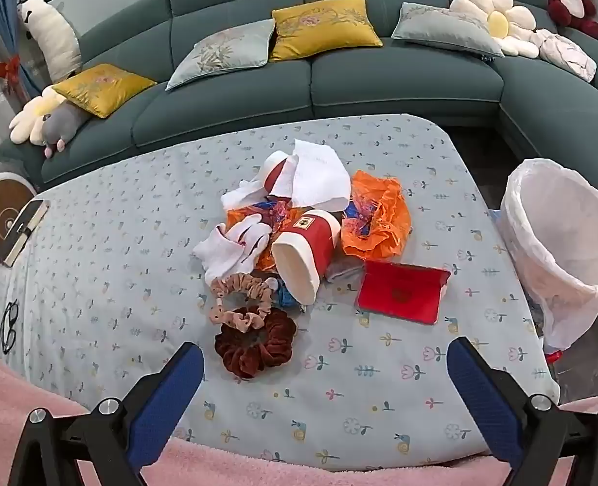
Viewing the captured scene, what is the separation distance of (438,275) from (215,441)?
28.5 centimetres

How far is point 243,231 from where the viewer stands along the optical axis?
0.369 metres

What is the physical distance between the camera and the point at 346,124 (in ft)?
1.823

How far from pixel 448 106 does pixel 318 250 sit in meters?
0.891

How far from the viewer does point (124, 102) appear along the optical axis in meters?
1.132

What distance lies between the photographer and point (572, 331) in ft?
0.896

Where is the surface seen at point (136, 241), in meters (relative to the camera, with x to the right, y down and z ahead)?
(-0.275, -0.005, 0.453)

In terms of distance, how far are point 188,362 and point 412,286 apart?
0.891 ft

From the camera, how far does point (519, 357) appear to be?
0.235 meters

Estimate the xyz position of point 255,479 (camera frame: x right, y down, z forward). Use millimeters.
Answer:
(-44, 210, 205)

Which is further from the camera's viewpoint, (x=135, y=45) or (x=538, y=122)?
(x=135, y=45)

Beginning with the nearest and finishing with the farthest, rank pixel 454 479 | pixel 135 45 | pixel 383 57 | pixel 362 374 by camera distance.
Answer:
pixel 454 479
pixel 362 374
pixel 383 57
pixel 135 45

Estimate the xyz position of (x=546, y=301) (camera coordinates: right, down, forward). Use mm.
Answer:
(321, 74, 287)

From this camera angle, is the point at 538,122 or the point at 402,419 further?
the point at 538,122

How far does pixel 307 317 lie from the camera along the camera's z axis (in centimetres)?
31.9

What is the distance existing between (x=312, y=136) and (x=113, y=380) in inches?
20.41

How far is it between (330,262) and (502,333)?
214 mm

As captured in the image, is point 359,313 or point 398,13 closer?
point 359,313

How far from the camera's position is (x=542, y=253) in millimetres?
271

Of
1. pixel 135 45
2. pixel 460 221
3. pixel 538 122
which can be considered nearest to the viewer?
pixel 460 221

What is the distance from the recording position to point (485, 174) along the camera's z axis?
1.008 meters

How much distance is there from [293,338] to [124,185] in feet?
1.712

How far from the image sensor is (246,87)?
92.1cm
